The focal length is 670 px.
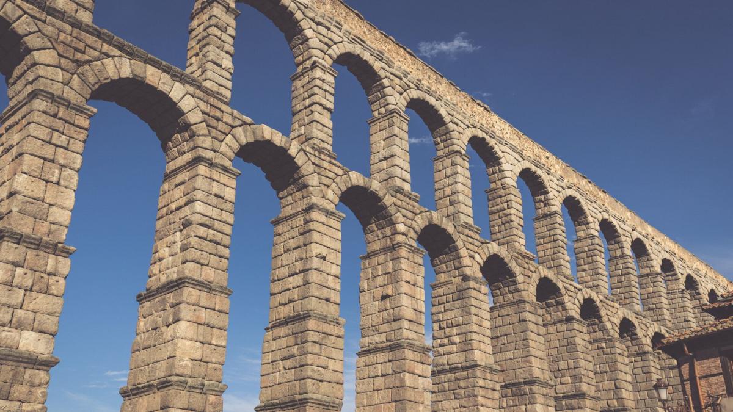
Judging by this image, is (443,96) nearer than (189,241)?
No

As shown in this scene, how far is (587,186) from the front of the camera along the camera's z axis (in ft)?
100

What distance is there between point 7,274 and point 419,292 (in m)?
10.3

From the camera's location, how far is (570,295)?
2456cm

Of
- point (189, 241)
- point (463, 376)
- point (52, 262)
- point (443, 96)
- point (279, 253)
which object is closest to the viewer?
point (52, 262)

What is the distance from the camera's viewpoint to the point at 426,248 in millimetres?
20547

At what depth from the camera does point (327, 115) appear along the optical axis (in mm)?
17688

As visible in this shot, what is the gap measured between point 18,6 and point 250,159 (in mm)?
6027

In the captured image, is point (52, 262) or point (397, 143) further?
point (397, 143)

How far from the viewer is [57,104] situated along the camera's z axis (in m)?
11.9

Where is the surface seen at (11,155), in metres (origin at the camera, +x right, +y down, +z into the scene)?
(-6.21, -0.88, 11.68)

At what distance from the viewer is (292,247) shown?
1577 cm

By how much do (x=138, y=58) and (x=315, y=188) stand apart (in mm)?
4928

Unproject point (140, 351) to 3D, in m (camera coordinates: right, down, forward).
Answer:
(-4.36, 2.81, 12.90)

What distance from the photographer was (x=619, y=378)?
25656mm

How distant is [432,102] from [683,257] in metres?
23.4

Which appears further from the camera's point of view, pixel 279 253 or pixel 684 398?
pixel 684 398

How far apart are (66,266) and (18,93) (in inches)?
143

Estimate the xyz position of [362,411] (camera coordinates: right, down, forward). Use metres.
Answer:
(-0.10, 5.17, 16.78)

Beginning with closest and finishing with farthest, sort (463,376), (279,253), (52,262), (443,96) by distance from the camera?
1. (52,262)
2. (279,253)
3. (463,376)
4. (443,96)

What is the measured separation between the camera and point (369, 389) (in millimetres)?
16891

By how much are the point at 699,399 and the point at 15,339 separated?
1850 cm

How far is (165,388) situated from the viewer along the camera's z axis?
11.9 meters
